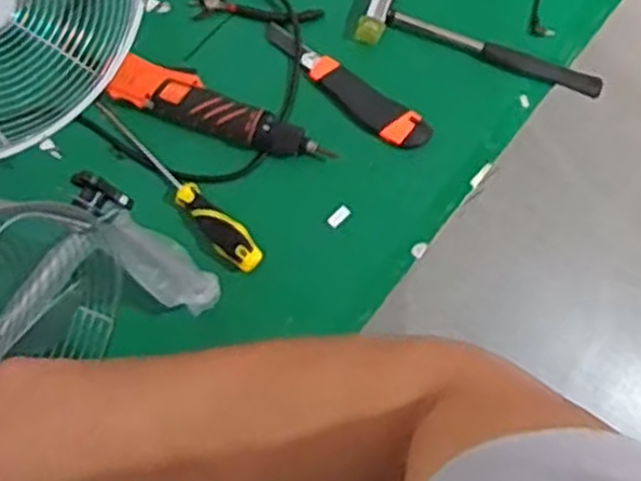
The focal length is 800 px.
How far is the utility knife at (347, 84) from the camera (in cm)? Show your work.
Opposite edges: (266, 36), (427, 141)
Actual size parallel to the image plane ≈ 21.0 cm
Size in pixels = sqrt((427 - 266)^2 + (141 - 36)^2) = 192 px
Depth = focal length * actual size / size in pixels = 800 * 21.0 / 192 = 87.5 cm
